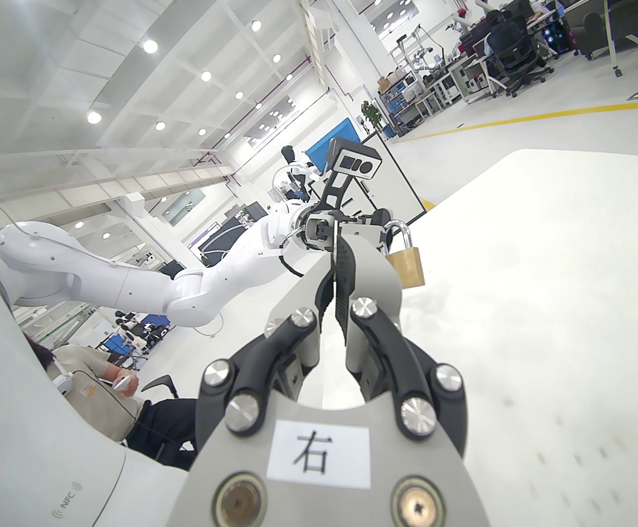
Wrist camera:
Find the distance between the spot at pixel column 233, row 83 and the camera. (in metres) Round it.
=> 4.8 m.
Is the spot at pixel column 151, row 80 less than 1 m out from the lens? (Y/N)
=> N
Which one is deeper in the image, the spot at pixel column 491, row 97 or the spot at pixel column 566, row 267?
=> The spot at pixel column 491, row 97.
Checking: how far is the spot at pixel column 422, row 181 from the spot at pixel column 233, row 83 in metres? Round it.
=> Best guess: 4.4 m.
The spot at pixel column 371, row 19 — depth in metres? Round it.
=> The camera is 5.1 m from the spot at pixel column 371, row 19.
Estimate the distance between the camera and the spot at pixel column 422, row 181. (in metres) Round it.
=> It's about 3.0 m away.
